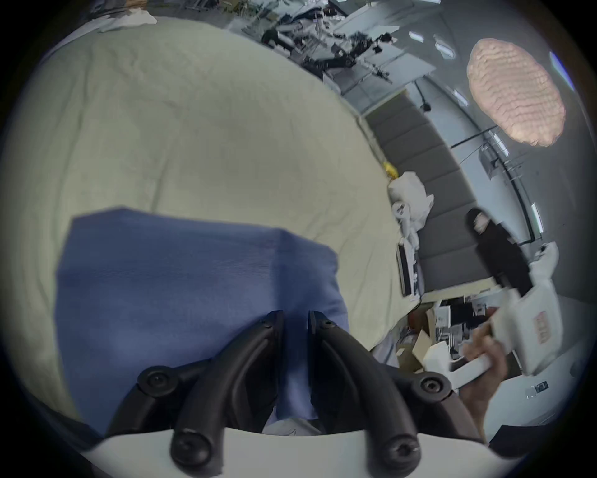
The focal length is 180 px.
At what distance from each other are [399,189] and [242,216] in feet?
2.025

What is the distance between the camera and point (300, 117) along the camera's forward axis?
359mm

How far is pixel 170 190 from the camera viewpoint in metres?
0.138

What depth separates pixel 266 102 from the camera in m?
0.292

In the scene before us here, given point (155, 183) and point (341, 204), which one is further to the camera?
point (341, 204)

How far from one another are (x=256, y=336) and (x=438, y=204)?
844 mm

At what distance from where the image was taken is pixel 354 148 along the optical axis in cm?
52.3

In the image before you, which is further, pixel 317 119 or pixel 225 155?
pixel 317 119

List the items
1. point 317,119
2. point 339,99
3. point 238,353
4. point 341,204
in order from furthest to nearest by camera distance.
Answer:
1. point 339,99
2. point 317,119
3. point 341,204
4. point 238,353

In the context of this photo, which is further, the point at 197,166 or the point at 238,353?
the point at 197,166

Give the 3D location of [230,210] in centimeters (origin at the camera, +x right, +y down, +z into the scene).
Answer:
(-7.2, -3.1, 17.7)

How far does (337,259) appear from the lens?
0.867ft

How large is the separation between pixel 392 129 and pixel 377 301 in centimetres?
94.9

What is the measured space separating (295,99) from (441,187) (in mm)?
686

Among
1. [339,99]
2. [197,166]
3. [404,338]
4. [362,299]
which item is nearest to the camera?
[197,166]

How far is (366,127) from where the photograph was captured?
2.628 feet

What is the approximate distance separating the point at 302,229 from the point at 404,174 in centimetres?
65.9

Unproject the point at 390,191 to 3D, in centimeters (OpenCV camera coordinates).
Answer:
(35.3, -18.6, 60.3)

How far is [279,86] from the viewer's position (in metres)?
0.363

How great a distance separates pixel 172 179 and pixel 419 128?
1.048m

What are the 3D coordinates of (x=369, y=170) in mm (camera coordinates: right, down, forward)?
(240, -234, 540)

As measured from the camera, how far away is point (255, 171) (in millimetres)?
217

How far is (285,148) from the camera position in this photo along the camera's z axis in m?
0.278
